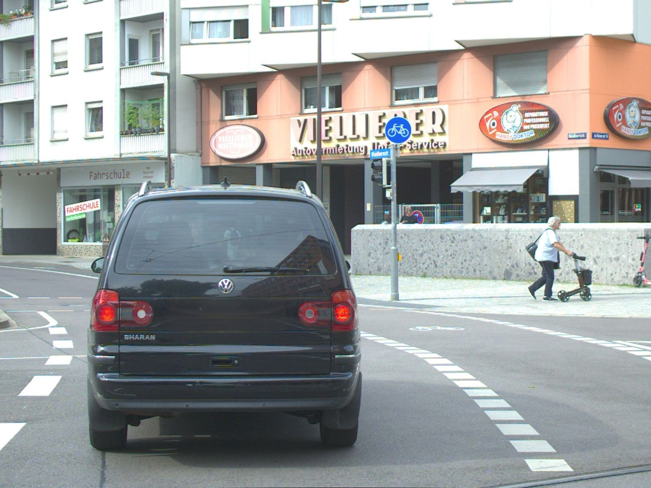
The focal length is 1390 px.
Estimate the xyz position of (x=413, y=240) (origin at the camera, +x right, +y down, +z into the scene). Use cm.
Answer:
(237, -10, 3769)

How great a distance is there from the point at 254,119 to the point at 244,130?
0.57 metres

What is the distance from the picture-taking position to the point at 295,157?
5138cm

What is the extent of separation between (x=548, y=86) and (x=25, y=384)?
32.9 meters

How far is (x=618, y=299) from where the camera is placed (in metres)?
28.6

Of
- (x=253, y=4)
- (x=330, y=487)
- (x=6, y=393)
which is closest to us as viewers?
(x=330, y=487)

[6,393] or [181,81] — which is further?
[181,81]

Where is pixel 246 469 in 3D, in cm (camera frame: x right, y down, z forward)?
(-48, 137, 854)

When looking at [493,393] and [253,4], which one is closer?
[493,393]

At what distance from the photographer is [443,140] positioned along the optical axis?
151 feet

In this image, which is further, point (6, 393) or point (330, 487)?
point (6, 393)

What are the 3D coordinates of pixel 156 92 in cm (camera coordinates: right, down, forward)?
(-692, -614, 5694)

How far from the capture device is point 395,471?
8496mm

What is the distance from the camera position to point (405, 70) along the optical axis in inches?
1871

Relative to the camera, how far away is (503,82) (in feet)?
146

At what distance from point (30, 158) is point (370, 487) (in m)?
53.3

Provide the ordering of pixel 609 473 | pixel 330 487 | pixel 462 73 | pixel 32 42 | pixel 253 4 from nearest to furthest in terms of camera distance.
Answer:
pixel 330 487
pixel 609 473
pixel 462 73
pixel 253 4
pixel 32 42

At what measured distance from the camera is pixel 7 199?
66.0m

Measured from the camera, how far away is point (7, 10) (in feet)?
215

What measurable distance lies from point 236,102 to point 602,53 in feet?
55.4

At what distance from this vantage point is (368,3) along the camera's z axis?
46.0m

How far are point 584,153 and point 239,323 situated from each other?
35428 mm

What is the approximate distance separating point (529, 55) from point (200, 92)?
51.2 ft
